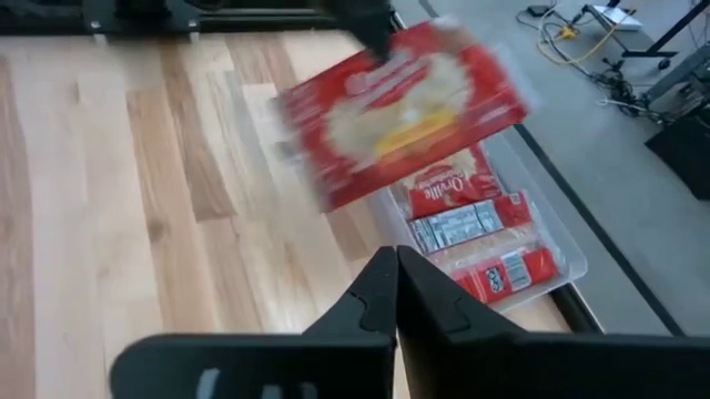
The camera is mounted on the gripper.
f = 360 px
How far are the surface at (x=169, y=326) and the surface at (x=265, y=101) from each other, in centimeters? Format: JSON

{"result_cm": 30.0}

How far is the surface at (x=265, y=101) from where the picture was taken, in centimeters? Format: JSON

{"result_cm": 48.0}

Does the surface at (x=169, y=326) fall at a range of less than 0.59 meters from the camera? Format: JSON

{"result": true}

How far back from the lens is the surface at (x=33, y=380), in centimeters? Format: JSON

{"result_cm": 26.4}

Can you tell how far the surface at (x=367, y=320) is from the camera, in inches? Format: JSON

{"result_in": 2.5}

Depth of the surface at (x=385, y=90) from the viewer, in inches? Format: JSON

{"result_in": 10.9}

